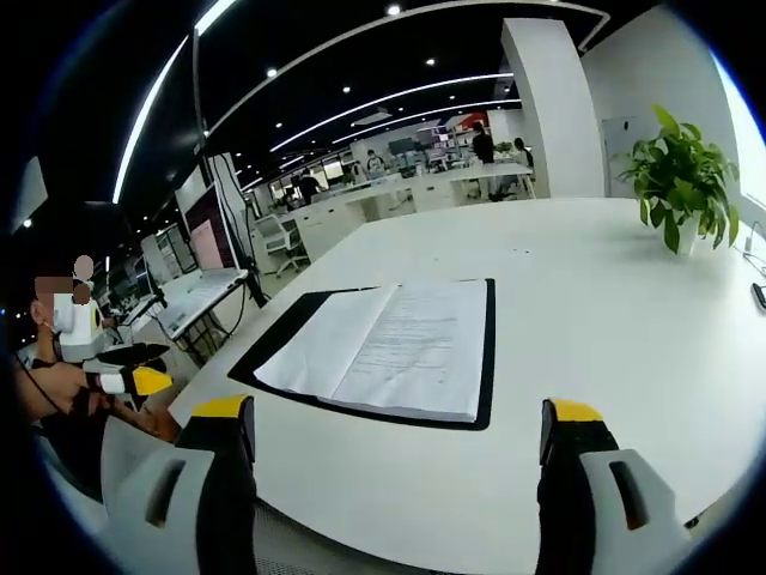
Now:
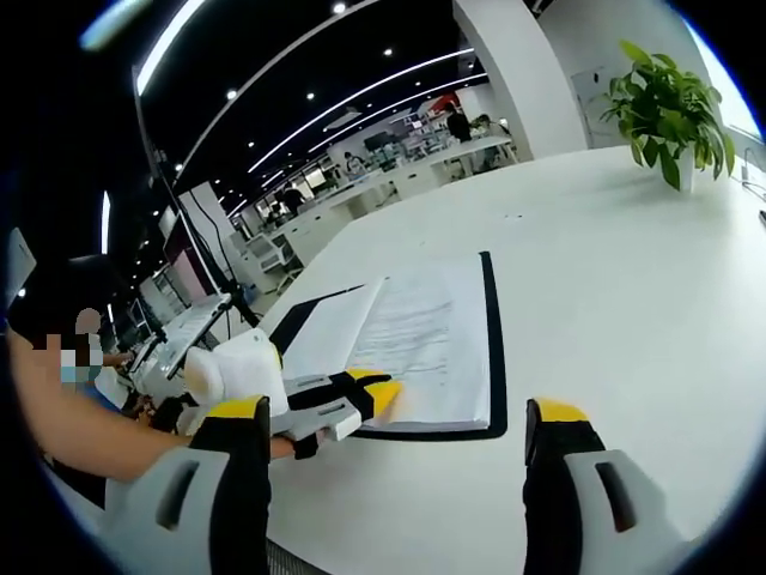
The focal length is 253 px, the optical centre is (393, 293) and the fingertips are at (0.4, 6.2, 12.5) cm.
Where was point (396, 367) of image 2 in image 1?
[402, 361]
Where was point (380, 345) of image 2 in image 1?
[388, 341]
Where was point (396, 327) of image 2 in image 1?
[405, 329]
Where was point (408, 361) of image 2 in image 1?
[413, 358]
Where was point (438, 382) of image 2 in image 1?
[438, 380]
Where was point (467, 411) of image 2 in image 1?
[461, 405]
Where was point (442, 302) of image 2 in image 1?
[448, 316]
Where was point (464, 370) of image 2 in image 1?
[461, 374]
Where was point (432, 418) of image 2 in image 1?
[431, 407]
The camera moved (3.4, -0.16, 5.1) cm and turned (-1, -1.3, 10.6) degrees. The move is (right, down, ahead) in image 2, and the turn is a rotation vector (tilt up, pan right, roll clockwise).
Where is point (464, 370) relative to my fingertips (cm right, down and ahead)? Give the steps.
In image 1: (461, 374)
Lens distortion: too large to triangulate
Depth by eye ~ 23.4 cm
Right of the camera ~ 7.0 cm
Down from the camera ~ 7.6 cm
Offset = (right, down, depth) - fingertips = (7.0, 7.6, 23.4) - (0.4, 6.2, 12.5) = (6.6, 1.4, 10.9) cm
If I closed now, would that point be between the fingertips? no
